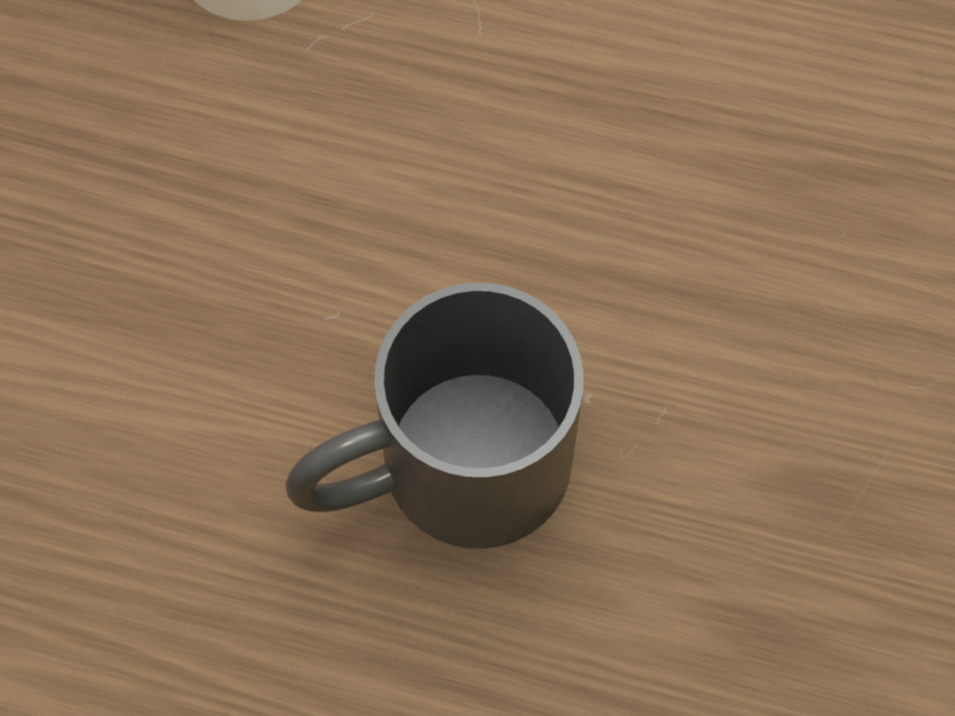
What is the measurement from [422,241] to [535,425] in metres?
0.09

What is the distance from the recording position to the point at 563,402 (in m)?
0.69

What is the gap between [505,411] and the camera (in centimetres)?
72.0

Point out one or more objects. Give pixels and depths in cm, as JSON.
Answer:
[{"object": "mug", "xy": [463, 410], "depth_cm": 72.1}]

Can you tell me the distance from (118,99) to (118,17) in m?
0.04

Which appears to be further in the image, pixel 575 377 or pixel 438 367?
pixel 438 367

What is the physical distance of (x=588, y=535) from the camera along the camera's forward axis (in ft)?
2.32

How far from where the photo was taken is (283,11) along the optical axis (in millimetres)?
788

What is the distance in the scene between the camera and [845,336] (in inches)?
28.99

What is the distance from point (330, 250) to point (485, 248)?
0.06m

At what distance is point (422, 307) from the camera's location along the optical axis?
0.65m

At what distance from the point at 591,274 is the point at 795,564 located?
0.13 m

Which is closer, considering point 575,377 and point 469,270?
point 575,377

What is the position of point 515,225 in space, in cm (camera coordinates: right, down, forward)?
(1.4, -5.1, 75.3)

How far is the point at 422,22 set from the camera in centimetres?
78.7

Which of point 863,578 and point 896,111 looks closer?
point 863,578

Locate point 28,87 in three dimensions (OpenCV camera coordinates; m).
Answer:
(-0.177, -0.107, 0.776)

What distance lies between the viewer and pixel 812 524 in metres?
0.71
